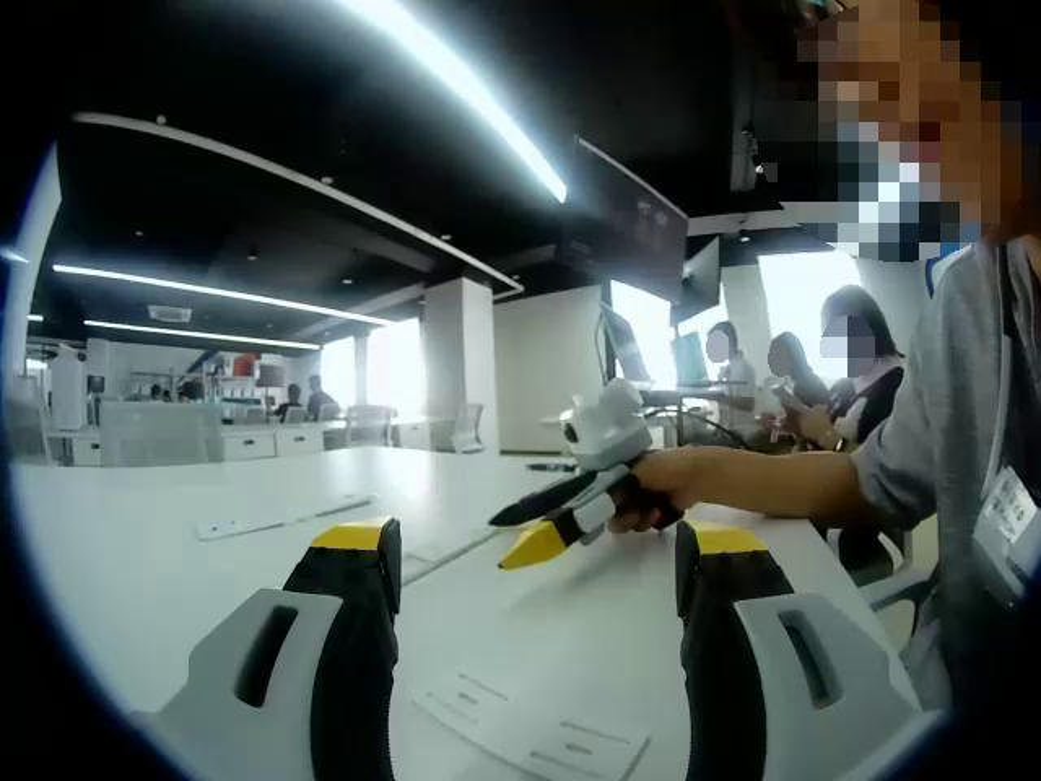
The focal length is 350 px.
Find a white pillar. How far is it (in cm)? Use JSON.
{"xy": [461, 329], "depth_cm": 441.8}
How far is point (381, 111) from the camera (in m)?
1.693
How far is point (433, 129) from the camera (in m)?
2.030
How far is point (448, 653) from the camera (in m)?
0.154
